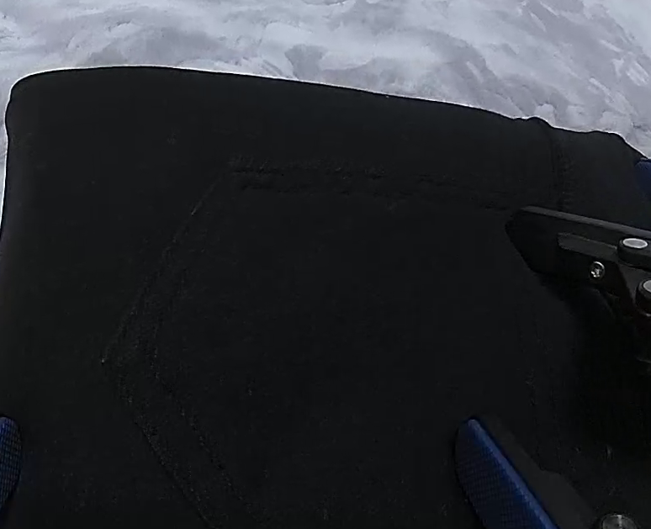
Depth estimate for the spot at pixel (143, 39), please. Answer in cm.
About 20.6 cm.

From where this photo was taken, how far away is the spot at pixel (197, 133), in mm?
Approximately 129 mm.

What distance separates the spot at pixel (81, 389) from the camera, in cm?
Depth: 9.8 cm.

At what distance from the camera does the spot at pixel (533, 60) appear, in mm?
Its depth is about 256 mm.

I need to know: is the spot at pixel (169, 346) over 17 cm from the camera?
No

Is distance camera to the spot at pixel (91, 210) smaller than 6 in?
Yes

